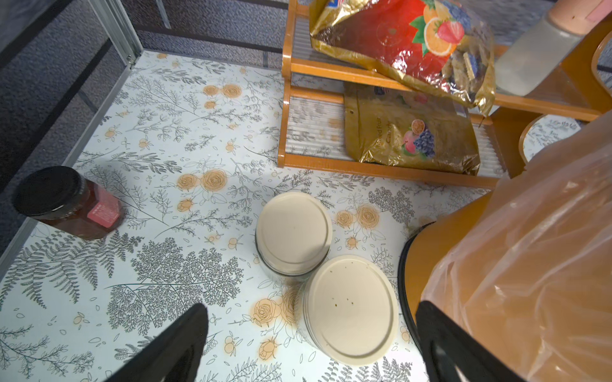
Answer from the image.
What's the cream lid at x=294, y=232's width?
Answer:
76 mm
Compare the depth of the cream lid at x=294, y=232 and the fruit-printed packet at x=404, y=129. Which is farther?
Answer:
the fruit-printed packet
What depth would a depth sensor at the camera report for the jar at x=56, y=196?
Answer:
221 mm
